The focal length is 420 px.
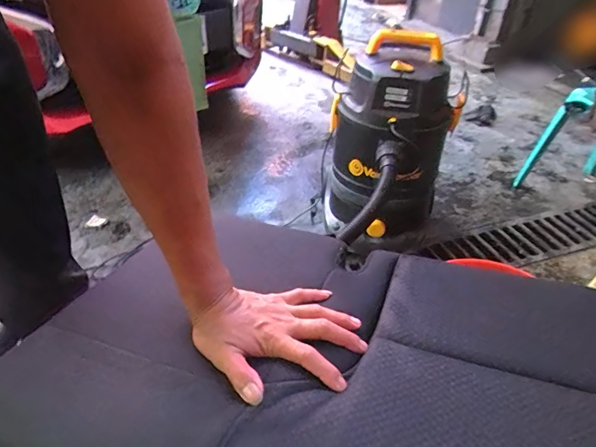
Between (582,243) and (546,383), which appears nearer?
(546,383)

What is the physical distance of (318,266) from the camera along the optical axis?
22.96 inches

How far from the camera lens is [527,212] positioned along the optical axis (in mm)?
1586

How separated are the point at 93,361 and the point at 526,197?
64.53 inches

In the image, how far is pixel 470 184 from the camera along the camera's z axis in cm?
174.8

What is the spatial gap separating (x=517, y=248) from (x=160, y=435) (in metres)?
1.400

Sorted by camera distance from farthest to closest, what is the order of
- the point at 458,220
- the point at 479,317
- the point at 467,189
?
the point at 467,189 > the point at 458,220 > the point at 479,317

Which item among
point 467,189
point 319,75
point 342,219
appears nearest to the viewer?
point 342,219

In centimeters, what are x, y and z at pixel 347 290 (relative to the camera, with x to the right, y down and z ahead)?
(6.4, 8.7, 54.8)

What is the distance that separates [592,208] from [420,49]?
3.236ft

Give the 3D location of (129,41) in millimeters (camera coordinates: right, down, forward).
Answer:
(-126, -137, 316)

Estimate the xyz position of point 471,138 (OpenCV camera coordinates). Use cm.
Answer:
(86.6, -42.2, 209.6)

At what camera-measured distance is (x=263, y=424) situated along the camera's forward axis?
35.1 cm

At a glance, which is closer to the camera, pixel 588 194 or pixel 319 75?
pixel 588 194

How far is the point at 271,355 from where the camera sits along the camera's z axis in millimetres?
414

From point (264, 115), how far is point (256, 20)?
48.1 cm

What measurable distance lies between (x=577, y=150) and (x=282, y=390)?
2.083m

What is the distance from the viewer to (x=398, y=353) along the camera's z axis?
442 mm

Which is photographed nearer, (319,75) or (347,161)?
(347,161)

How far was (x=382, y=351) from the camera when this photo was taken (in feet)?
1.462

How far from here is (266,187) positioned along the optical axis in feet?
5.793

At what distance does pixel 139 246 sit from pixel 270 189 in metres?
0.574

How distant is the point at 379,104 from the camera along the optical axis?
1.081m
